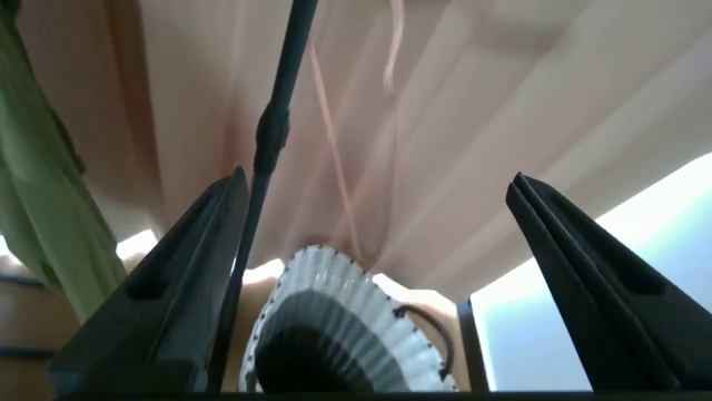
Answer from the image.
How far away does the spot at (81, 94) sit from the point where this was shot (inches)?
The camera is 22.9in from the spot at (81, 94).

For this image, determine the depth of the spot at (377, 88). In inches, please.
Maybe 25.5in.

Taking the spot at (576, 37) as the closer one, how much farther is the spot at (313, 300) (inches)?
11.1in.

